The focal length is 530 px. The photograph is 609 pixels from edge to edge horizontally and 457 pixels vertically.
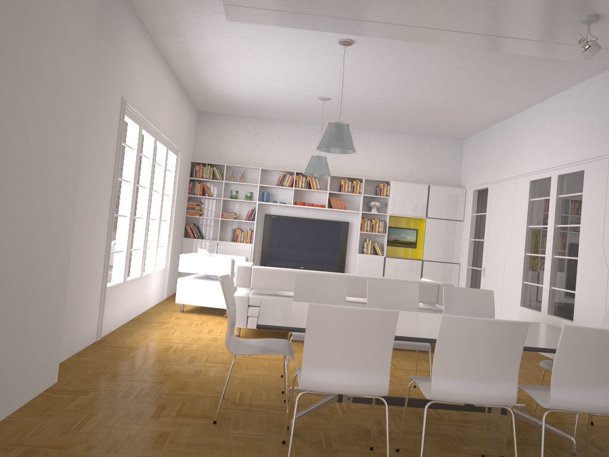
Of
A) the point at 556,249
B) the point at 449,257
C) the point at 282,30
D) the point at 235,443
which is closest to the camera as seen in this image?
the point at 235,443

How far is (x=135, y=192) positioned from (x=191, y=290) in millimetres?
1827

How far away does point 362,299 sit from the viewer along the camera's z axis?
22.3 feet

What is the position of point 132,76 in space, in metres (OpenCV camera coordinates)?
(-1.88, -1.55, 5.79)

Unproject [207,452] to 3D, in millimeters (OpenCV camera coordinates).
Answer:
(-548, 1325, 2973)

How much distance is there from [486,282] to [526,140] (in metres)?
2.46

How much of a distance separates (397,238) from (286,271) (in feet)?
15.5

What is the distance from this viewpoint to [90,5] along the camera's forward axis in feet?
12.8

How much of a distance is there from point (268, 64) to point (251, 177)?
11.7 feet

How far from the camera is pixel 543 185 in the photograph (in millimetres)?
7426

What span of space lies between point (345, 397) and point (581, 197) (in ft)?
14.5

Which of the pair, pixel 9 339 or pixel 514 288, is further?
pixel 514 288

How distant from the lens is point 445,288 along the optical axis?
15.8 feet

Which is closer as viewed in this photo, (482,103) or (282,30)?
(282,30)

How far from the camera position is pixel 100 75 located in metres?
4.78

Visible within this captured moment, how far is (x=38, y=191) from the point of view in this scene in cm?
336

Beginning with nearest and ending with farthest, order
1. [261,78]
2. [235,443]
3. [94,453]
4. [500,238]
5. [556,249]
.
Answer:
[94,453] < [235,443] < [556,249] < [261,78] < [500,238]

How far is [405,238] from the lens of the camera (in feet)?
34.4

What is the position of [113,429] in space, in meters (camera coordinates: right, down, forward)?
(-1.15, 1.28, 3.18)

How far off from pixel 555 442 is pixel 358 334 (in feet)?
6.48

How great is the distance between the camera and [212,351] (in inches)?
212

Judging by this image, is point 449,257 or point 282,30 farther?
point 449,257

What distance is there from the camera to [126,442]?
118 inches
